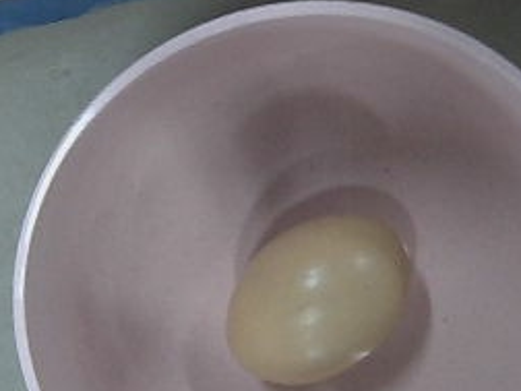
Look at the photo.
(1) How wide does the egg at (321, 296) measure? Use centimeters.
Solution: Approx. 5.6 centimeters.
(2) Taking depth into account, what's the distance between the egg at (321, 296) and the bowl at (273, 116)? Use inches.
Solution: Approx. 2.0 inches.
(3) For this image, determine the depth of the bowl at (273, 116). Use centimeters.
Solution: Approx. 26.4 centimeters.
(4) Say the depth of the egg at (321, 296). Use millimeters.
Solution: Approx. 255 millimeters.
